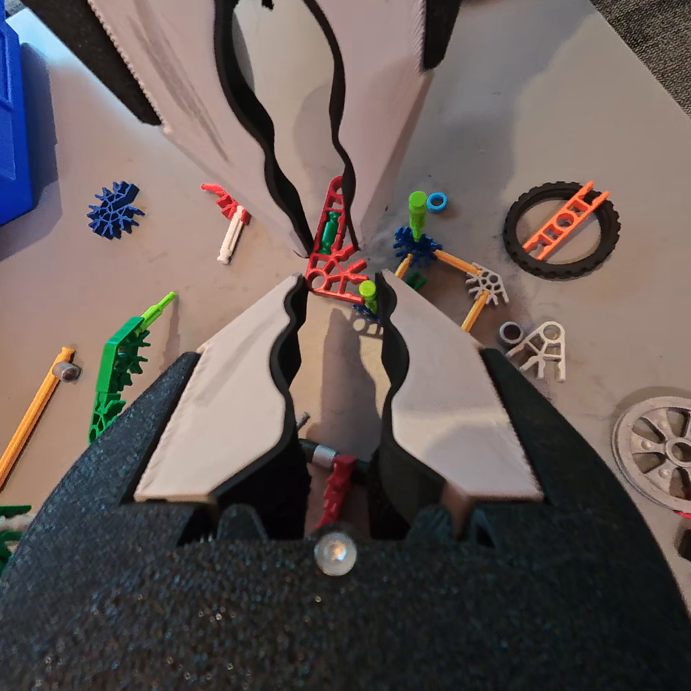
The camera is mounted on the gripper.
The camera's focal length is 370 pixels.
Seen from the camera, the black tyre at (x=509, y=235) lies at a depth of 16.2 centimetres.
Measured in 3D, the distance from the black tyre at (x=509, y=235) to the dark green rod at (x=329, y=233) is 8.3 centimetres.
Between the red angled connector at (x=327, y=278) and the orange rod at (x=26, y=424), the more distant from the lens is the orange rod.
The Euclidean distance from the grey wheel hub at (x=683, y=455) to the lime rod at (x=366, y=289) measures 13.0 centimetres.
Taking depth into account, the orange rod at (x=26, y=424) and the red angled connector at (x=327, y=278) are 19.3 centimetres apart.
